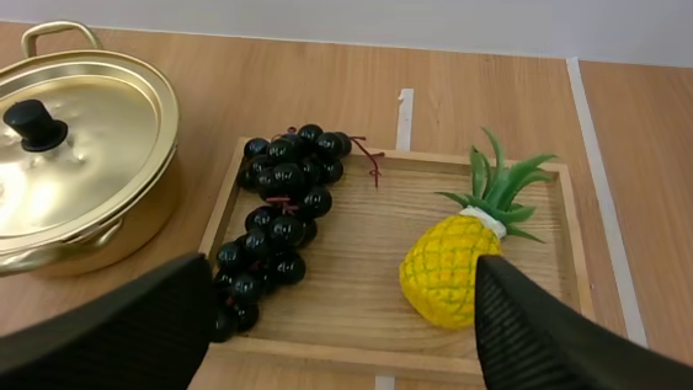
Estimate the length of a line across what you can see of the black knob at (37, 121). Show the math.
True size ≈ 2.2 cm
Edge pixels: (22, 138), (48, 111)
Size in pixels = √((48 − 22)² + (138 − 111)²) = 37 px
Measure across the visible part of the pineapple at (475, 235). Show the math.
True size ≈ 12.0 cm
Edge pixels: (420, 313), (530, 159)
Size in pixels = √((530 − 420)² + (313 − 159)²) = 189 px
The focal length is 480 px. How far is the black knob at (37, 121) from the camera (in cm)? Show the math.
Distance from the camera = focal length × true size ÷ size in pixels = 480 × 2.2 ÷ 37 = 28.5 cm
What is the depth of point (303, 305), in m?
0.316
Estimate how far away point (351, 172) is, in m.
0.381
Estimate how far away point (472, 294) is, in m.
0.270
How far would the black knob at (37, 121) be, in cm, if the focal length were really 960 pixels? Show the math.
Distance from the camera = focal length × true size ÷ size in pixels = 960 × 2.2 ÷ 37 = 57.1 cm
